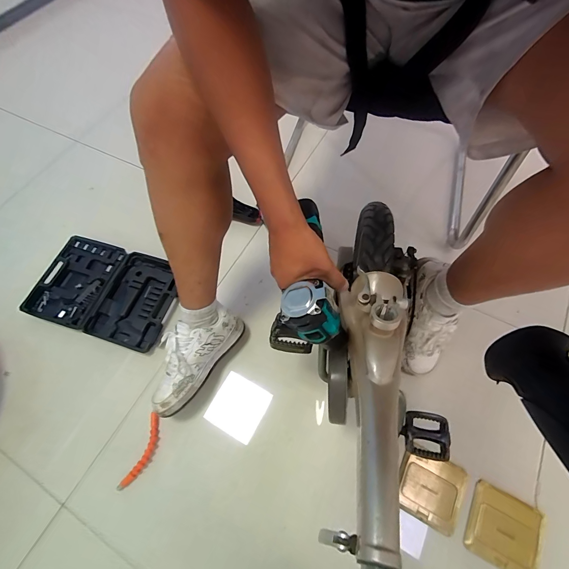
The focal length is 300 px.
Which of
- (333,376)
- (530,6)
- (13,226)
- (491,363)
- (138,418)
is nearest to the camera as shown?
(491,363)

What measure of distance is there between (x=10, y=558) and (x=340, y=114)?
42.10 inches

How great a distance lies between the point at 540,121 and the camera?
0.291 m

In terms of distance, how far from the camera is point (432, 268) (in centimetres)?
60.2

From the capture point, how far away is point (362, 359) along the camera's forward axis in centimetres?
39.4

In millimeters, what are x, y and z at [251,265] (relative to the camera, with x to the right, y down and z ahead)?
(-96, -55, 873)

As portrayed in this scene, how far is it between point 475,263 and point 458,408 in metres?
0.419

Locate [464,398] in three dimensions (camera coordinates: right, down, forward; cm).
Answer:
(40.7, 25.7, 68.4)

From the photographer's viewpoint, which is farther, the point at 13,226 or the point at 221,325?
the point at 13,226

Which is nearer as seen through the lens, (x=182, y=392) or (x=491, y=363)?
(x=491, y=363)

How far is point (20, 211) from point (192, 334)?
839 millimetres

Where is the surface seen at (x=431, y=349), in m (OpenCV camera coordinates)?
(0.296, 0.132, 0.610)

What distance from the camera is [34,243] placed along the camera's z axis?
3.196 feet

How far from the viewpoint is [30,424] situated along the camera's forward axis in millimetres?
686

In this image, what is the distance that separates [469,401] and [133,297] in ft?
2.789

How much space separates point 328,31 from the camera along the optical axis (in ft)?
1.256

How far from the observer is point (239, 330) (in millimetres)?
702

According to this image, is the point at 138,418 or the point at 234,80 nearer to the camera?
the point at 234,80

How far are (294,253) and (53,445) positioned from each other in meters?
0.708

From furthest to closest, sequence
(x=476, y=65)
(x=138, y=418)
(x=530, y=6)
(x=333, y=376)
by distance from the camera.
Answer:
(x=138, y=418) > (x=333, y=376) > (x=476, y=65) > (x=530, y=6)

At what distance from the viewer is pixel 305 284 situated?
0.373 meters

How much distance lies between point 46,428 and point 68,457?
9.8cm

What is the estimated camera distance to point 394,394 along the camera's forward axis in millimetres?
359
